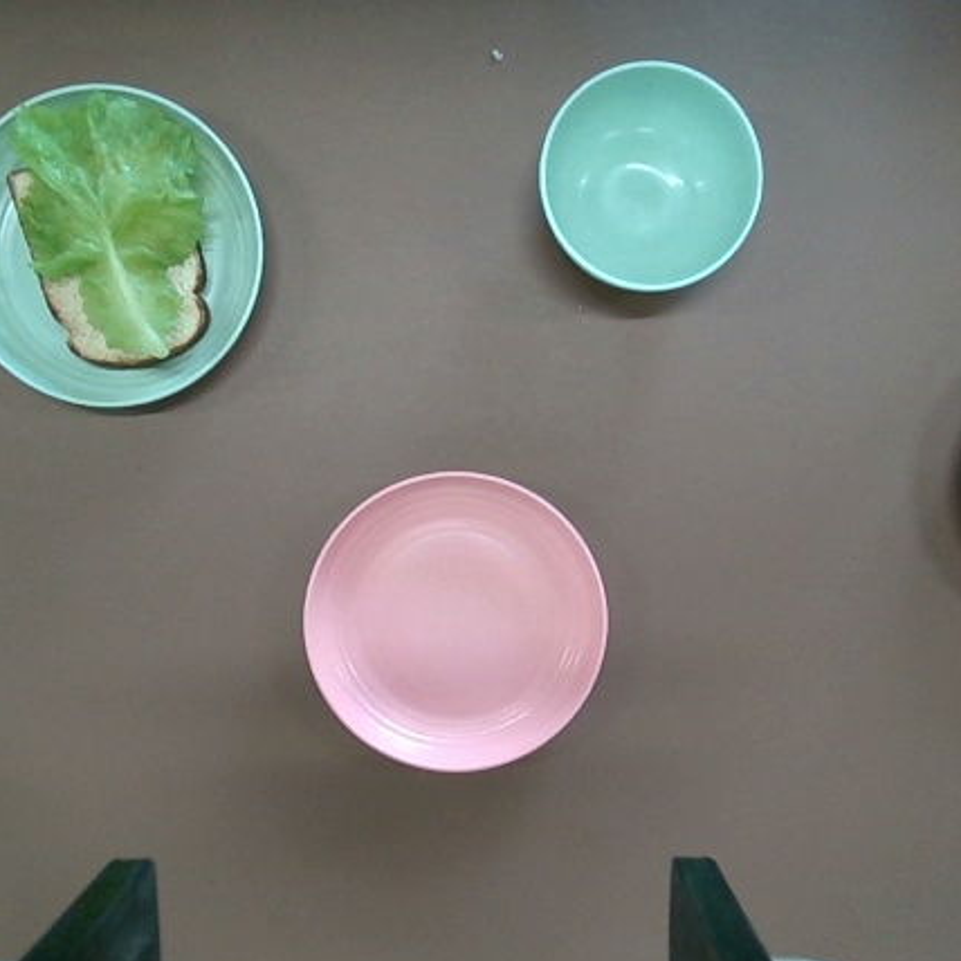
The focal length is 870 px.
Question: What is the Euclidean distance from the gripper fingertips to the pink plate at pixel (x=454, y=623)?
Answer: 16.8 inches

